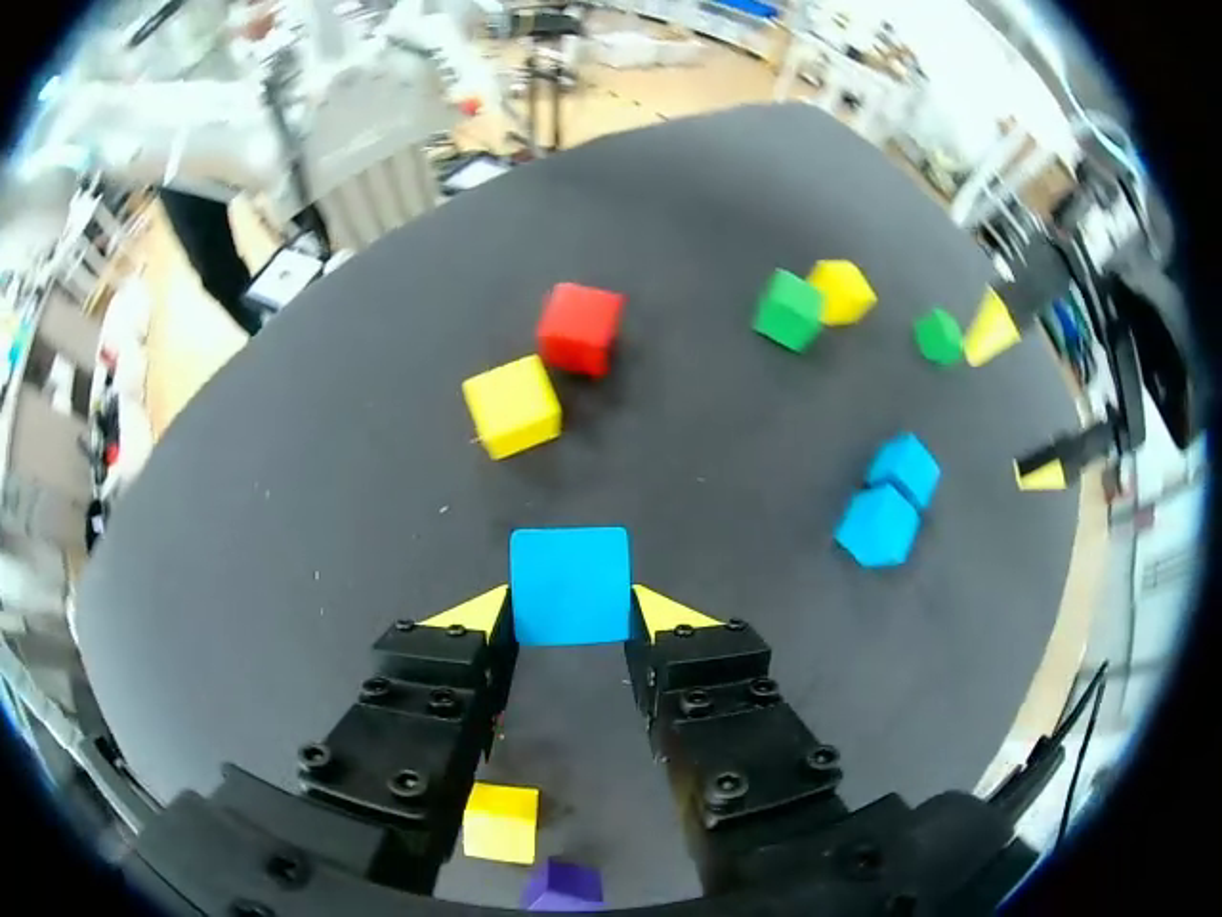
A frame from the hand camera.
Estimate the red cube located at (579,323)'s real width, not how big it looks in the image. Use a full sentence.
In reality, the red cube located at (579,323) is 3.3 cm wide.
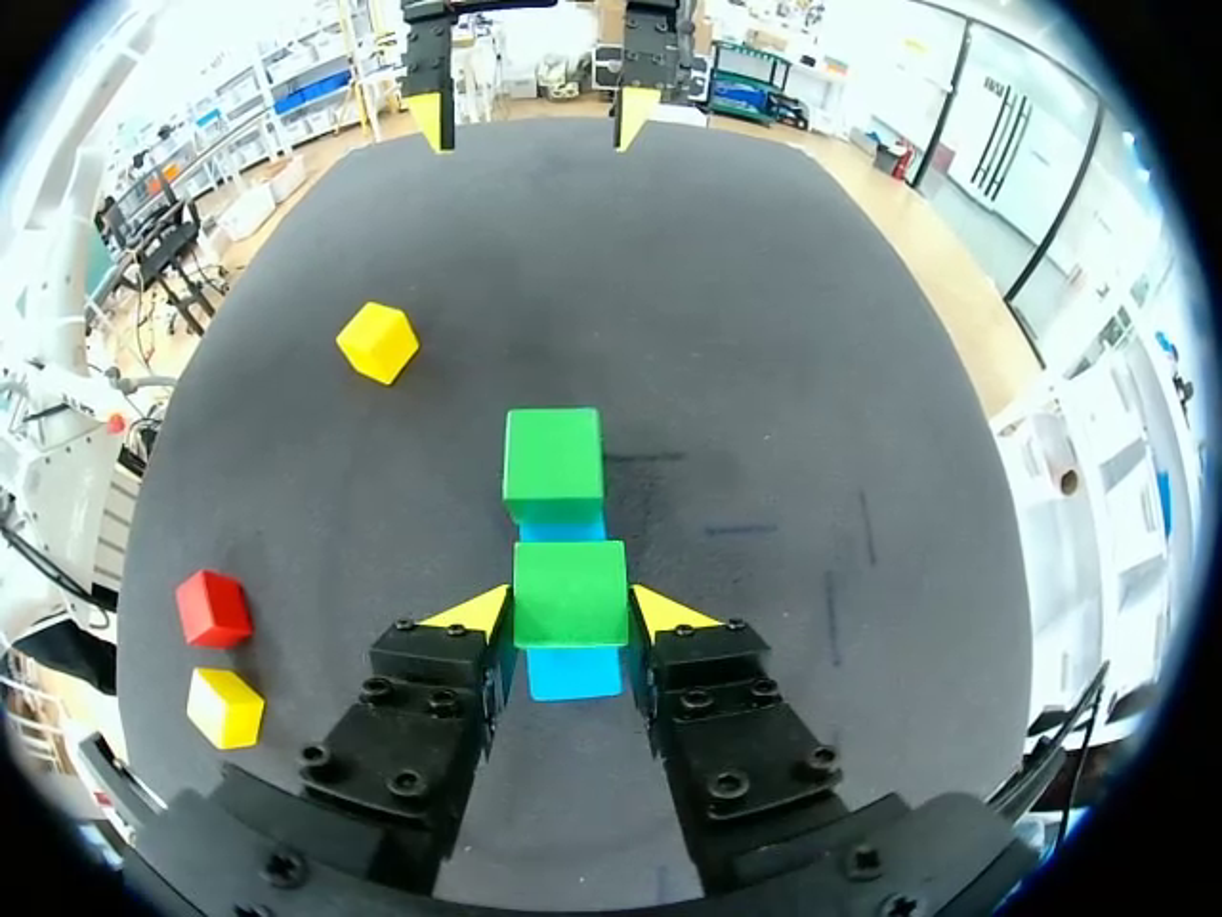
Estimate the green cube located at (569,583)'s real width, not how big it looks in the image. Use a full sentence.
In reality, the green cube located at (569,583) is 2.8 cm wide.
